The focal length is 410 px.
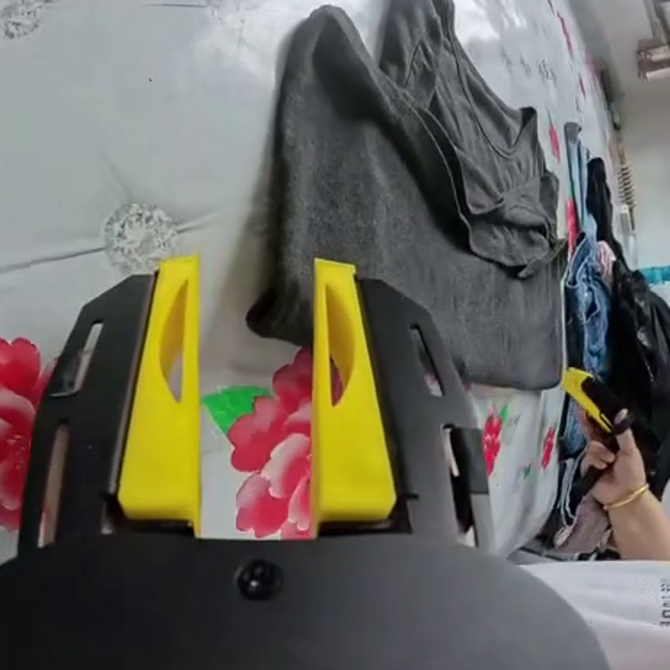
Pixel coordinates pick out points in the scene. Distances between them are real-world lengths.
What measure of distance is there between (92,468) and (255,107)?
18.9 centimetres

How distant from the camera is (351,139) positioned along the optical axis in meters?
0.231

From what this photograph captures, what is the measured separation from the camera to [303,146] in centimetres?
20.3

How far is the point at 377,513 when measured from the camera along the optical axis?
0.228 feet

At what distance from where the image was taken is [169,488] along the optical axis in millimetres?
65

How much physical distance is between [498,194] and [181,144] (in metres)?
0.343

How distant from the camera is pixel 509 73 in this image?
1.555 feet

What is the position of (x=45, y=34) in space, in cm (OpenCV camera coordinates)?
(-11.5, -11.9, 10.7)

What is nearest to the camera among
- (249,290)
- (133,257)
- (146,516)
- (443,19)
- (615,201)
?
(146,516)

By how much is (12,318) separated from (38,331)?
0.011m

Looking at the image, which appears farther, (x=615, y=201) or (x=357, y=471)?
(x=615, y=201)

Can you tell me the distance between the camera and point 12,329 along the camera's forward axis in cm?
12.1

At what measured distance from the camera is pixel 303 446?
9.18 inches

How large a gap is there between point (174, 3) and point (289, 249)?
139mm

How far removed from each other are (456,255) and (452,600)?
325mm

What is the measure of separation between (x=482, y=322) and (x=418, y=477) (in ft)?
1.106

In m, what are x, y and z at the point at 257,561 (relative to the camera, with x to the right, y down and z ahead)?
(-0.010, 0.033, 0.054)

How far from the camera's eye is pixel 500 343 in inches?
16.30

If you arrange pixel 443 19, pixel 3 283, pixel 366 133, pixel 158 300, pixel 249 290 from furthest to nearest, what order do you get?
pixel 443 19
pixel 366 133
pixel 249 290
pixel 3 283
pixel 158 300

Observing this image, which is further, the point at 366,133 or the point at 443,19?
the point at 443,19

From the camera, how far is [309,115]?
8.11 inches

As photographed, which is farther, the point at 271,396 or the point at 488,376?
the point at 488,376

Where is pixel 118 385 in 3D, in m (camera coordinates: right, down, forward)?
(-0.044, 0.012, 0.077)
